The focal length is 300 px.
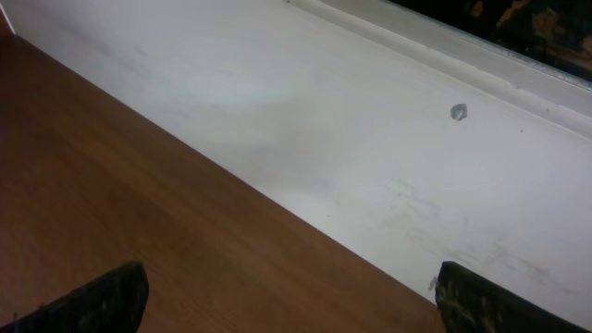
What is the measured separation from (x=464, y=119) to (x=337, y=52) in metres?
0.166

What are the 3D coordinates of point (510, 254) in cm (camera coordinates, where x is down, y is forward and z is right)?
(11.9, 39.6, 28.9)

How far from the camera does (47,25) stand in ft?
2.331

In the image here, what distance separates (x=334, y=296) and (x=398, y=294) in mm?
120

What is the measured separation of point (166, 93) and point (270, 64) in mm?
289

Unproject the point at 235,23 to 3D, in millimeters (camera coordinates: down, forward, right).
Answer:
(-199, 420, -81)

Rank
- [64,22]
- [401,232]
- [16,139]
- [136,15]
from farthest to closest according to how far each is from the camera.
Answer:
[64,22], [16,139], [136,15], [401,232]

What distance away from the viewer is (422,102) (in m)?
0.344

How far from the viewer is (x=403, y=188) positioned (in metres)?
0.427

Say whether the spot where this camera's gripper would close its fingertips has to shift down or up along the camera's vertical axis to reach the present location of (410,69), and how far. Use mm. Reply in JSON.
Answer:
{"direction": "up", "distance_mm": 141}

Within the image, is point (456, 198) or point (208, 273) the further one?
point (208, 273)

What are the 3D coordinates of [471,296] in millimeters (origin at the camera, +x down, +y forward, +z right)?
(34, 77, 46)

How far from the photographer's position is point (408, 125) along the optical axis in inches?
14.53

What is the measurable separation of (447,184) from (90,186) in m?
0.601

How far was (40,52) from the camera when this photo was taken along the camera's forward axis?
0.796 metres

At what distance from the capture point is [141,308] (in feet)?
0.301

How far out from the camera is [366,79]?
36.4cm

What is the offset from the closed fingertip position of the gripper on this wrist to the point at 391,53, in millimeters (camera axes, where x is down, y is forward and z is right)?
(-159, 237, 109)

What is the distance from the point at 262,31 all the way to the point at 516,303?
410 millimetres

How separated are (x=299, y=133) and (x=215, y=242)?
24.3cm

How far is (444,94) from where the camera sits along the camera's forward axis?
1.071 ft

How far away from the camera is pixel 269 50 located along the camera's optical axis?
41.5 centimetres

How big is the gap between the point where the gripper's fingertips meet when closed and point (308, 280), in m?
0.452

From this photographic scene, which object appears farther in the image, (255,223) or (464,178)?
(255,223)

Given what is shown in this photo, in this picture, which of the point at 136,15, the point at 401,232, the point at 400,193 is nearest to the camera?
the point at 400,193

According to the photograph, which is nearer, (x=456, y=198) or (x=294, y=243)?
(x=456, y=198)

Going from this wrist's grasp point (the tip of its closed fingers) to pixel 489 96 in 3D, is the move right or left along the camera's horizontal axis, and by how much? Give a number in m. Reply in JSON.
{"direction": "right", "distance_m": 0.201}
